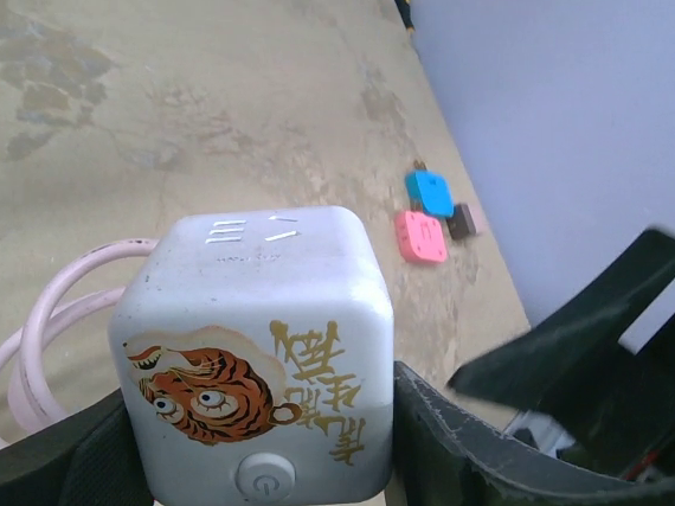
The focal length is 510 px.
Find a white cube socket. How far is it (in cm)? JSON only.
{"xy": [252, 327], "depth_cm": 9.4}
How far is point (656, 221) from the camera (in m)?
0.618
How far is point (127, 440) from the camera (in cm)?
10.5
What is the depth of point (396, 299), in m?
0.516
